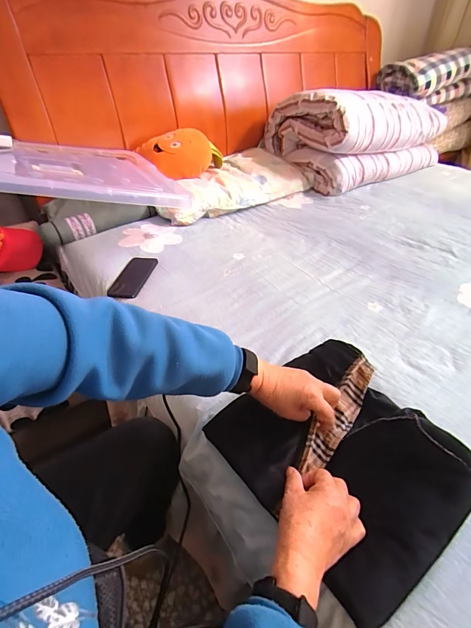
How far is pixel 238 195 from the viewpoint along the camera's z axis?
1.226 metres

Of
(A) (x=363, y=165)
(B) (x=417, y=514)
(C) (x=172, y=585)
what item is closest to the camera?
(B) (x=417, y=514)

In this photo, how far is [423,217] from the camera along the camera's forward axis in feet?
3.803

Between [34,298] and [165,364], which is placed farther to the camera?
[165,364]

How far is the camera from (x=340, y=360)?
546mm

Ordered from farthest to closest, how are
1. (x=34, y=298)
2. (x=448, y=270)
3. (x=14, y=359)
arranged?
(x=448, y=270) > (x=34, y=298) > (x=14, y=359)

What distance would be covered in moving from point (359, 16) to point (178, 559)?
7.876ft

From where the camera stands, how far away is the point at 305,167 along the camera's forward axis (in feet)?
4.610

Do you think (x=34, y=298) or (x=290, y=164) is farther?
(x=290, y=164)

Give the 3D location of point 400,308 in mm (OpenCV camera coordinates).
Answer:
(375, -12, 755)

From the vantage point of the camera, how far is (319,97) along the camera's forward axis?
4.182ft

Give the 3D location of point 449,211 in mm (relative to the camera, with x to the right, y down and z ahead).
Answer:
(787, -376, 1227)

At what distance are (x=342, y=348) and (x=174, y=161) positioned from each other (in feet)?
3.186

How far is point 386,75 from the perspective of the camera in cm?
173.1

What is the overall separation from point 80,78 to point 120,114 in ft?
0.517

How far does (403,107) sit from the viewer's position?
1.348m

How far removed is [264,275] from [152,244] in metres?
0.368

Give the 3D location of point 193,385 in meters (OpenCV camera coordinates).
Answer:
(-0.053, 0.090, 0.417)

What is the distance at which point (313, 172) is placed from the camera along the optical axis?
54.83 inches

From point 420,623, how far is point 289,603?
16.4cm

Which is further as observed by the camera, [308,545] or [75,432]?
[75,432]

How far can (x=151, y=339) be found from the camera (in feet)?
1.216

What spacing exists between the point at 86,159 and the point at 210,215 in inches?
16.61
